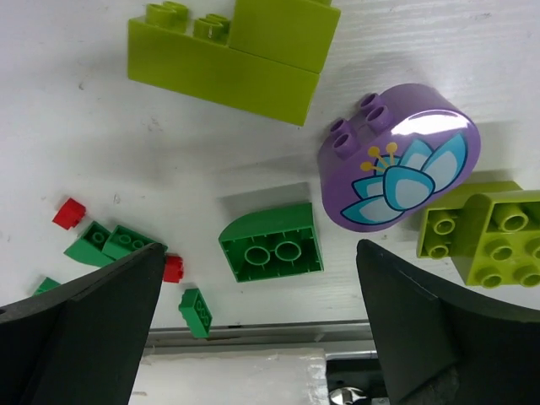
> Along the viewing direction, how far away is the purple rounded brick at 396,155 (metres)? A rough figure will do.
0.12 m
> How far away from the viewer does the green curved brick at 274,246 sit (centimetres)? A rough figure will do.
17 cm
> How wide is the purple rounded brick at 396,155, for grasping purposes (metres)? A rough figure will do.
0.06 m
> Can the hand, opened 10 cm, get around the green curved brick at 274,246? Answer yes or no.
Yes
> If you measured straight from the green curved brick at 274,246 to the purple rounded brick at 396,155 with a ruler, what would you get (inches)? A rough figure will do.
3 in
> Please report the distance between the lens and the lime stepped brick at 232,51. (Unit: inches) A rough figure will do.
4 in
